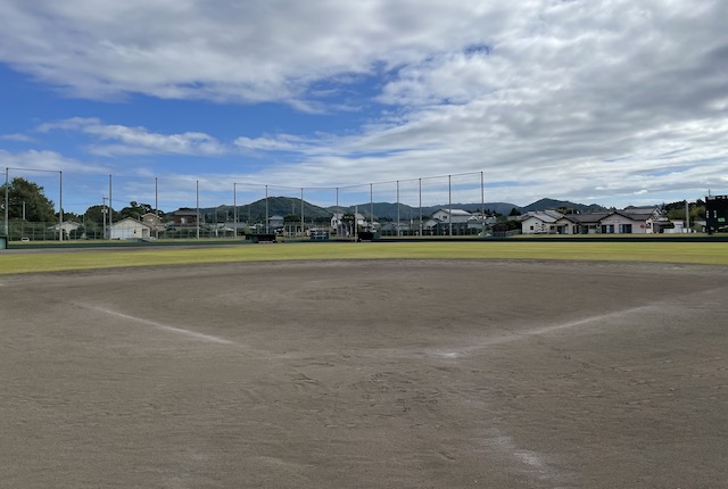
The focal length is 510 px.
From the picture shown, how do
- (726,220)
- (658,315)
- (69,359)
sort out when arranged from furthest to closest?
(726,220) → (658,315) → (69,359)

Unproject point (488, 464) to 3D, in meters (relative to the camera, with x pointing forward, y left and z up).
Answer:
(3.67, -0.90, -1.58)

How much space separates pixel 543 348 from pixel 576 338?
1.10m

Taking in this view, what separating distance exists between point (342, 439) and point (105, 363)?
14.2ft

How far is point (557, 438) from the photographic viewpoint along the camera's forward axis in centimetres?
412

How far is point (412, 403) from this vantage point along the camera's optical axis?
16.8 feet

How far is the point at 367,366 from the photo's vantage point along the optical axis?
666cm

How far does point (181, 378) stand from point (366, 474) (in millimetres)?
3413

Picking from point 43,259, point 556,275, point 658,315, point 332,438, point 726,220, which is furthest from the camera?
point 726,220

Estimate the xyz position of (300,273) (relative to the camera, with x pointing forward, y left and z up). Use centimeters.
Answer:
(2145, 266, -122)

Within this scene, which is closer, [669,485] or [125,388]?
[669,485]

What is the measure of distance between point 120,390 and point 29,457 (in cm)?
179

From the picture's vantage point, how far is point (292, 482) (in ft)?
11.3

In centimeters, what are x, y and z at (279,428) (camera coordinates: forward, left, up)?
(443, 74, -160)

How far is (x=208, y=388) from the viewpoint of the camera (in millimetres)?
5703

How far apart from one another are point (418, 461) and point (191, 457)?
169 cm

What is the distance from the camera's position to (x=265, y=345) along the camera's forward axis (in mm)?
8141

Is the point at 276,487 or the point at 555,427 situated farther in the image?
the point at 555,427

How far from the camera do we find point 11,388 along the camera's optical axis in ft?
18.7

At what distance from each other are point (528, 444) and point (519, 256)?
27.4 meters

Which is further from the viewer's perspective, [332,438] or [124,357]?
[124,357]

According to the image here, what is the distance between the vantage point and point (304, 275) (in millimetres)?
20344

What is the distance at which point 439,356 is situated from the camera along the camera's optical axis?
7223 millimetres
